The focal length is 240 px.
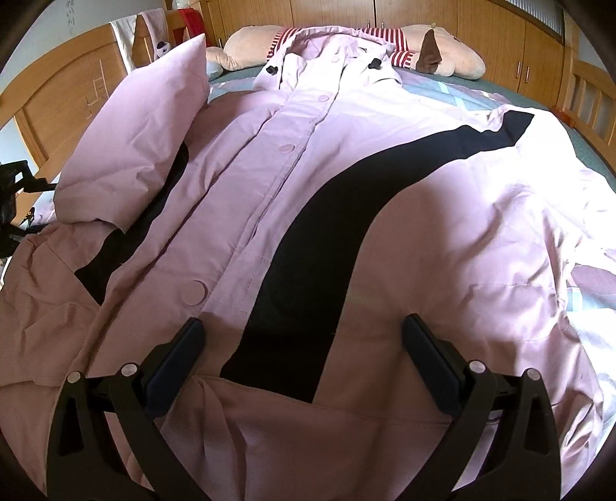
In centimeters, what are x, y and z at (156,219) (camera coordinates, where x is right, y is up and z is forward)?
(-11.9, 2.6, 16.3)

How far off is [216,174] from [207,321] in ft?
0.45

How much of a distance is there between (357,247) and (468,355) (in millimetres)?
81

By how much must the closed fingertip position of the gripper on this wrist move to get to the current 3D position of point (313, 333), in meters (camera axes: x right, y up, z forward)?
(0.003, 0.000, -0.028)

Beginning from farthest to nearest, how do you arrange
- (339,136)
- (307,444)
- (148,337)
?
(339,136) → (148,337) → (307,444)

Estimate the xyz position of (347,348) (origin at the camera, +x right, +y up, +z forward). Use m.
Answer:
(0.019, -0.043, 0.097)

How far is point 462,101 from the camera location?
31.6cm

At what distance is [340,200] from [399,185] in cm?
4.5

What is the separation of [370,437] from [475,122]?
0.33m

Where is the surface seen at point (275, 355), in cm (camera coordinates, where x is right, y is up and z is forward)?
(-1.3, -4.6, 9.7)

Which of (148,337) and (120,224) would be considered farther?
(120,224)

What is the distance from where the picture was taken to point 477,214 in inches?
4.85

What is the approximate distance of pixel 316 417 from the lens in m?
0.08

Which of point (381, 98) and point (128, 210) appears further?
point (381, 98)

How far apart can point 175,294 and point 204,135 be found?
20.3 centimetres

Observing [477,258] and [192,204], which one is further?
[192,204]

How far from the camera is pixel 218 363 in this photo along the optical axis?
96 millimetres

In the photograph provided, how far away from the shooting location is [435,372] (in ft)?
0.23

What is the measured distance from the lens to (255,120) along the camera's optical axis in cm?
25.3

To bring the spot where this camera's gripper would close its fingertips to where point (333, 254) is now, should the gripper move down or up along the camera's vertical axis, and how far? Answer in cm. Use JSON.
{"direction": "up", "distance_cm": 3.5}

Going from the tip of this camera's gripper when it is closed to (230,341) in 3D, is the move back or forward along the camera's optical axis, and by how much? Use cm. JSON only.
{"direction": "back", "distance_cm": 2.8}

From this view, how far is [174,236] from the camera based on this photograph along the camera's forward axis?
6.00 inches

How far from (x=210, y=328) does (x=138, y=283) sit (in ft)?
0.22

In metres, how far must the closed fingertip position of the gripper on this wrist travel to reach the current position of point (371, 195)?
0.09

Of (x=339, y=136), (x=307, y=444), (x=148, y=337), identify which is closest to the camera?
(x=307, y=444)

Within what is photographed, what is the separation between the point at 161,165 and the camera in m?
0.18

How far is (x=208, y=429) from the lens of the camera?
7.5cm
